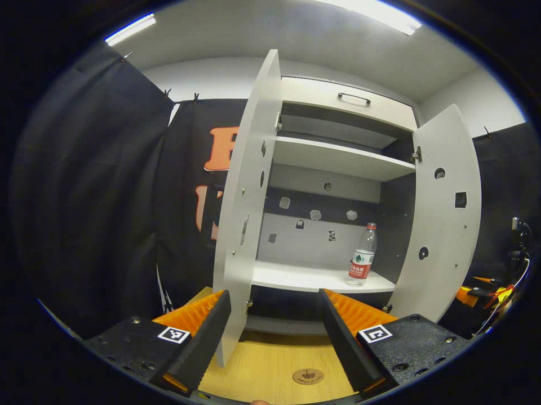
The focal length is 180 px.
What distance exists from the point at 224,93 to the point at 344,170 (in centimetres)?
102.4

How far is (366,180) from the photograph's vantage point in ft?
2.360

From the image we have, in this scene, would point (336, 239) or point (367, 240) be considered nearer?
point (367, 240)

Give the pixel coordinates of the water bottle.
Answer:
(363, 256)

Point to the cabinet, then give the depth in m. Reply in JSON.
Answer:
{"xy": [344, 101], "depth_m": 0.477}

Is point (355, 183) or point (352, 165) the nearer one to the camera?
point (352, 165)

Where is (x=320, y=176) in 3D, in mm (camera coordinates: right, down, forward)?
(212, -125, 740)

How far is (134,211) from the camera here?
70.6 cm

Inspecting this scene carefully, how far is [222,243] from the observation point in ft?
0.686

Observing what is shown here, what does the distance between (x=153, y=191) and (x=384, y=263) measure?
1.169 meters

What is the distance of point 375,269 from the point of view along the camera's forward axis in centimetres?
60.4

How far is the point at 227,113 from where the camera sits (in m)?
0.981

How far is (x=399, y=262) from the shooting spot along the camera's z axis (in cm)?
45.3

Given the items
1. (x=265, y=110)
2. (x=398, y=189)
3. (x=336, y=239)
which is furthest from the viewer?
(x=336, y=239)

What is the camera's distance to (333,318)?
0.089m

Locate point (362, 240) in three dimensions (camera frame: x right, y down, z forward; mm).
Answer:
(273, 128, 474)

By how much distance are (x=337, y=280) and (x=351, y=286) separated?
66 mm

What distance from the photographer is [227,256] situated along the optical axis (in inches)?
8.56

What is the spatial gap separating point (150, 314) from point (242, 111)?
1498 mm
